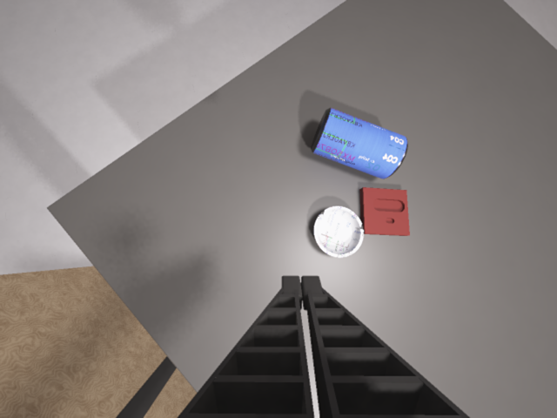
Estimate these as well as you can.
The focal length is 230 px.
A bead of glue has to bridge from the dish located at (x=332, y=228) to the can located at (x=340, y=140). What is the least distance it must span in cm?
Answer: 6 centimeters
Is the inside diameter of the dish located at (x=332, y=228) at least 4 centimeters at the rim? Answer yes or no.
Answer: yes
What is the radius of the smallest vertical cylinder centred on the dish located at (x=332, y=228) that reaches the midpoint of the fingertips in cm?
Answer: 10 centimeters
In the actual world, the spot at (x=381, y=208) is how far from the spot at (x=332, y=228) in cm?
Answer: 8 centimeters
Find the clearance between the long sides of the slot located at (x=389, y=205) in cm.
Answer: 2 centimeters
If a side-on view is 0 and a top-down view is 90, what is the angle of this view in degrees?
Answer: 78 deg
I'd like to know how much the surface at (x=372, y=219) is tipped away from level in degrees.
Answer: 0 deg
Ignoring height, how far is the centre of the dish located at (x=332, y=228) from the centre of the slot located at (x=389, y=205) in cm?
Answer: 9 centimeters
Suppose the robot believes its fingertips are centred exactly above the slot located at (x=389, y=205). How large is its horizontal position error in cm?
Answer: 20 centimeters
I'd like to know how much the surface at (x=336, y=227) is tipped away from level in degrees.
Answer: 0 deg
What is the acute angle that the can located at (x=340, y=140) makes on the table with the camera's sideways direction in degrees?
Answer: 19 deg
